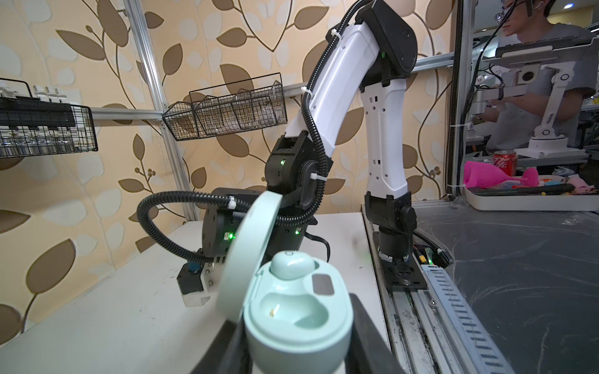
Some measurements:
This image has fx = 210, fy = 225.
(1) I need the actual distance from the mint charging case located at <298, 310> to the spot at pixel <486, 289>, not the on-screen one. Answer in centimeters. A rough figure will do.
Solution: 44 centimetres.
(2) I need the actual distance from the spot at pixel <340, 283> to the spot at pixel <210, 264>, not the on-screen one. Answer in centimeters. A rough figure will do.
Solution: 24 centimetres.
(3) I need the actual distance from the spot at pixel <371, 48> to the spot at pixel <341, 213>, not the on-screen one. Answer in centimeters. A rough figure will do.
Solution: 51 centimetres.
(4) I need the actual distance from the spot at pixel <236, 337> to the spot at pixel <73, 292>, not the on-screen one. Answer in centimeters. A rough figure will do.
Solution: 74 centimetres.
(5) Need the farther of the spot at pixel <210, 264> and the mint charging case located at <298, 310> from the camera.
Solution: The spot at pixel <210, 264>.
(6) The spot at pixel <371, 48> vs the spot at pixel <340, 283>: how much deeper into the scene is the first (centimeters)? A rough figure will do.
Solution: 22 centimetres.
(7) What is the distance between the camera and the spot at pixel <73, 292> (centimeters)? A rough figure will do.
Solution: 53 centimetres.
